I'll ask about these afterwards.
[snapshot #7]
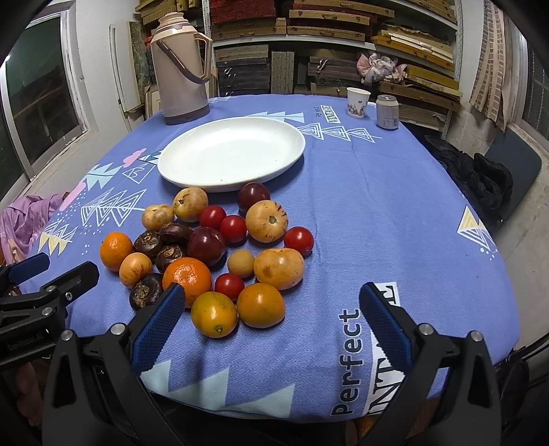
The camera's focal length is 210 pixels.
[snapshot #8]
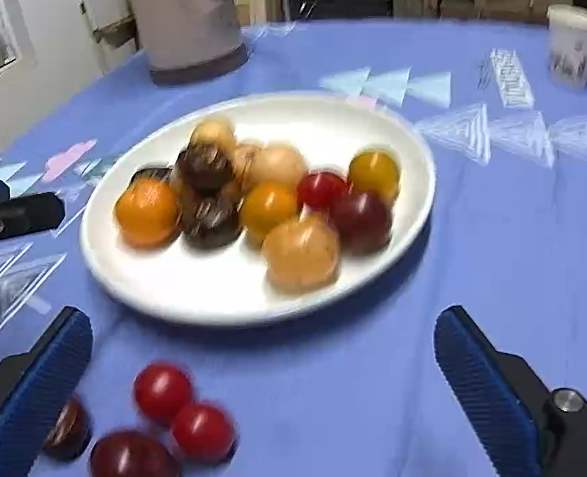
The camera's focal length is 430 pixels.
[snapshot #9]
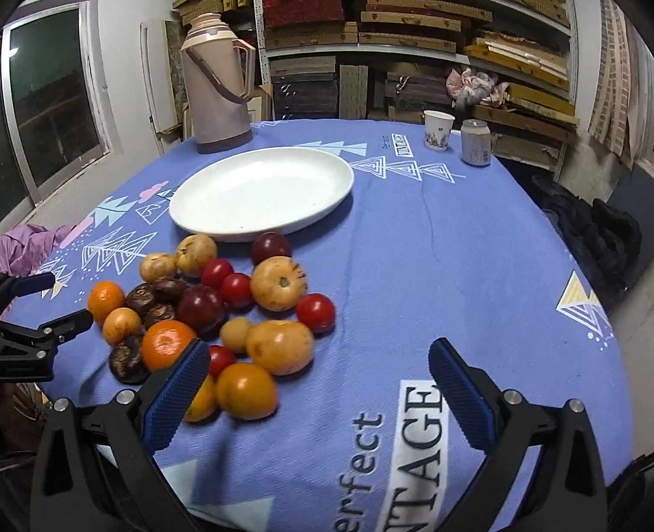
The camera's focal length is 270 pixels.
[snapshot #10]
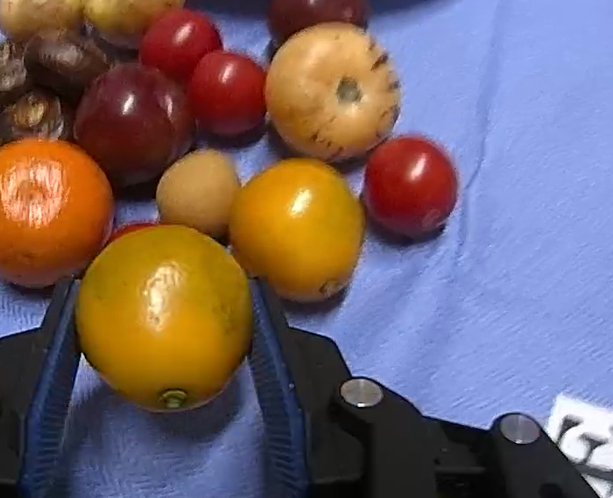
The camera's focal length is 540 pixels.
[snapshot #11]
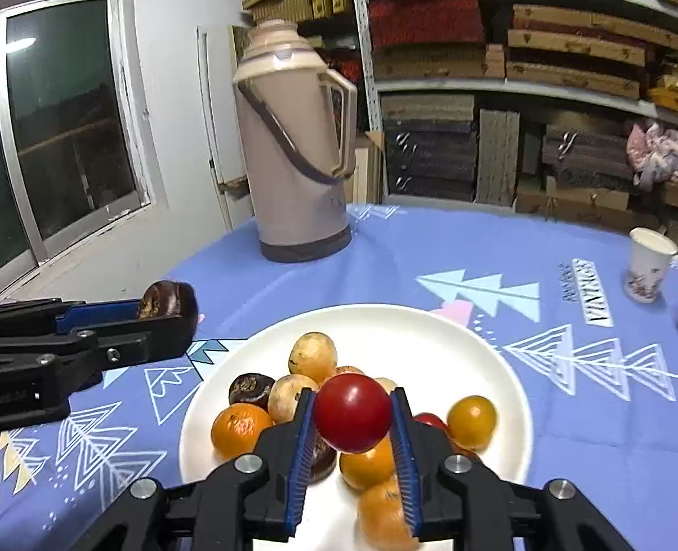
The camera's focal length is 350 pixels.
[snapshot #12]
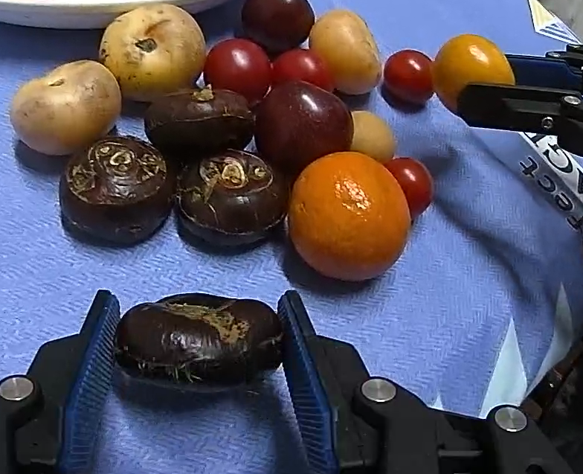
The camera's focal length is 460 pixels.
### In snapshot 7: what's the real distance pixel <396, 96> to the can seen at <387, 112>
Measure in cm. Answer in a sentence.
The vector from pixel <396, 96> to the can seen at <387, 112> has a length of 104.3 cm.

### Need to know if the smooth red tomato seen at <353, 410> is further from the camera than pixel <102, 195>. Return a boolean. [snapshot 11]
False

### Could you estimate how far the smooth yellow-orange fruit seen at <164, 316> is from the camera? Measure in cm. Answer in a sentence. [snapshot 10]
Seen from the camera, the smooth yellow-orange fruit seen at <164, 316> lies at a depth of 9.6 cm.

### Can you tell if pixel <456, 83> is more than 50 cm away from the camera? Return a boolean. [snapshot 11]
True

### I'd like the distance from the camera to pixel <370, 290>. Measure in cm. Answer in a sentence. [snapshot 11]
The photo places pixel <370, 290> at a depth of 43.3 cm.

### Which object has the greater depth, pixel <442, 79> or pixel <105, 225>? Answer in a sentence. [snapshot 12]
In terms of distance to the camera, between pixel <442, 79> and pixel <105, 225> the larger belongs to pixel <442, 79>.

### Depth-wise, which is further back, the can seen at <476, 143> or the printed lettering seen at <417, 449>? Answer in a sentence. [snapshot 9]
Looking at the can seen at <476, 143> and the printed lettering seen at <417, 449>, the one further back is the can.

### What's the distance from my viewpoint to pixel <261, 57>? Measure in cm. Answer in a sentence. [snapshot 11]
The distance between the lens and pixel <261, 57> is 41.9 cm.

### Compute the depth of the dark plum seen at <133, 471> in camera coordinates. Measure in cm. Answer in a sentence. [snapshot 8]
The dark plum seen at <133, 471> lies at roughly 15.0 cm from the camera.

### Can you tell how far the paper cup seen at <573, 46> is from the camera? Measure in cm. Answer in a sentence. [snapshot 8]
Seen from the camera, the paper cup seen at <573, 46> lies at a depth of 38.2 cm.

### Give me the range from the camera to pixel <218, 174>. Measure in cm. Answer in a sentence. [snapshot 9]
The z-distance from the camera to pixel <218, 174> is 39.9 cm.

